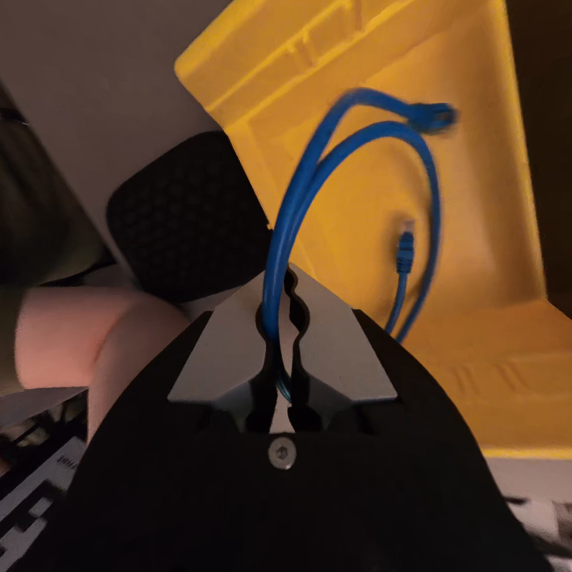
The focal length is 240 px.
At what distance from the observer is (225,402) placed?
6.5 cm

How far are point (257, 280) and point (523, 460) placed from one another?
352mm

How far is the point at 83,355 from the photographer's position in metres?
0.210

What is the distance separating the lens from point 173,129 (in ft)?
0.660

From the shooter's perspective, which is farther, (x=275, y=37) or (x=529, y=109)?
(x=529, y=109)

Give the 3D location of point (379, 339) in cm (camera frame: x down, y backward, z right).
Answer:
(1.9, -8.4, 3.3)

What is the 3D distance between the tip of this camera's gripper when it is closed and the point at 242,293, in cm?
5.2

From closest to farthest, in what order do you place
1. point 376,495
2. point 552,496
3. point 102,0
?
point 376,495
point 102,0
point 552,496

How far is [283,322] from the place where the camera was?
0.821 feet

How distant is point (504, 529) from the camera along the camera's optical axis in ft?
0.142

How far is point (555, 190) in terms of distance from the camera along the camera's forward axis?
0.129 metres

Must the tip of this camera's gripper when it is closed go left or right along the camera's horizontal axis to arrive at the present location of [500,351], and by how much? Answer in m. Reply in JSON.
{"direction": "right", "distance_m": 0.142}

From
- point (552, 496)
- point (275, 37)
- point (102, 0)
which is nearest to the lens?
point (275, 37)

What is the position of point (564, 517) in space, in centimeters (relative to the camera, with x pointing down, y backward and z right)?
(27.1, -28.2, 32.7)

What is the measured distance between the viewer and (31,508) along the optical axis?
0.374 meters

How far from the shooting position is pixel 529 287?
0.571 feet

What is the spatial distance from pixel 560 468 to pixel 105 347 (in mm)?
459

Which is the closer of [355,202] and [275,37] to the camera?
[275,37]

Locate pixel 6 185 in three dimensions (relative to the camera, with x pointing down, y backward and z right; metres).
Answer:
(-0.112, -0.268, -0.312)

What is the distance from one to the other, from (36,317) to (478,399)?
33.6cm

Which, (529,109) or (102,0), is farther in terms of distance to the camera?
(102,0)

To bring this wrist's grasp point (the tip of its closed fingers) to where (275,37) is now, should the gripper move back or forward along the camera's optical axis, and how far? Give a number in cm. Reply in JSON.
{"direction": "back", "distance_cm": 6.3}

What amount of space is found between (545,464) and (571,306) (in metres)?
0.221

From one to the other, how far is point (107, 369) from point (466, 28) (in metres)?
0.328

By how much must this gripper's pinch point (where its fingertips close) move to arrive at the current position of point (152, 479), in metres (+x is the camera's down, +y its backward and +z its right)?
(0.049, 0.107, -0.024)

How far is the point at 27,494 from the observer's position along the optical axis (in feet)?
1.256
